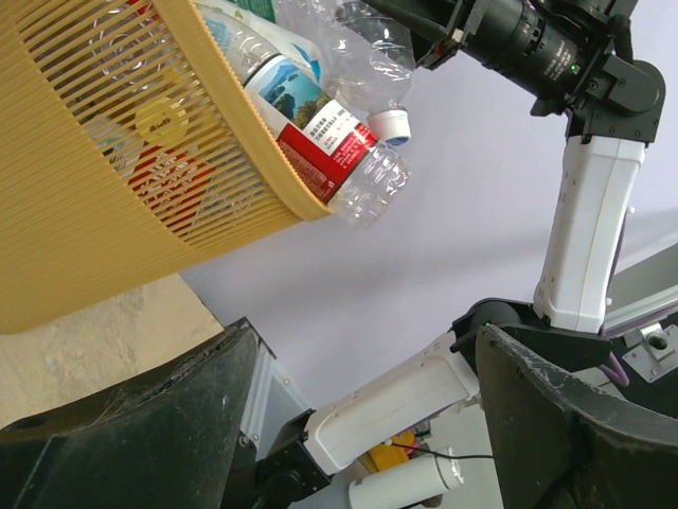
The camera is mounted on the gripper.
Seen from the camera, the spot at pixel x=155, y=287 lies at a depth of 62cm.
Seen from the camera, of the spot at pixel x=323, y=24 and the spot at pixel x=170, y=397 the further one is the spot at pixel x=323, y=24.
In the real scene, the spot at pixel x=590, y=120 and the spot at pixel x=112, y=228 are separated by 39cm, point to point.
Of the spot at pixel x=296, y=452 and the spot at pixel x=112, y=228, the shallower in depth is the spot at pixel x=112, y=228.
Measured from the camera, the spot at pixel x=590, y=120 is 37cm away.
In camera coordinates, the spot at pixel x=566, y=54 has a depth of 36cm.
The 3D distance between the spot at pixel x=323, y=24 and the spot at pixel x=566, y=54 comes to 21cm.
